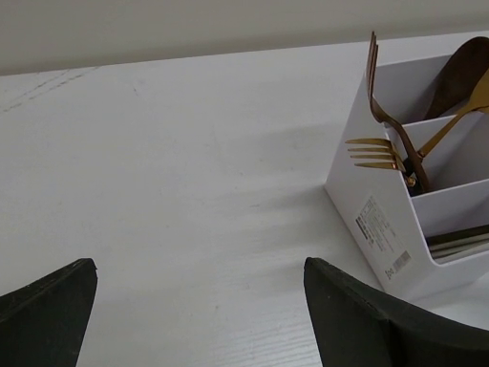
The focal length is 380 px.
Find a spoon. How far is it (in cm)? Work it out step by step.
Pixel: (468, 62)
Endpoints: (440, 70), (472, 90)
Span in the image = √((472 - 440)² + (90 - 70)²) = 38 px
True span ≈ 3.1 cm
Distance = focal length · true span / span in the image = 380 · 3.1 / 38 = 31.0 cm
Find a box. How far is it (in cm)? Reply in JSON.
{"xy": [372, 220], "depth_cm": 31.8}
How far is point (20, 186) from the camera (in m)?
0.384
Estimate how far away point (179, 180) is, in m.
0.394
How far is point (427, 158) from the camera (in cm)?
32.1
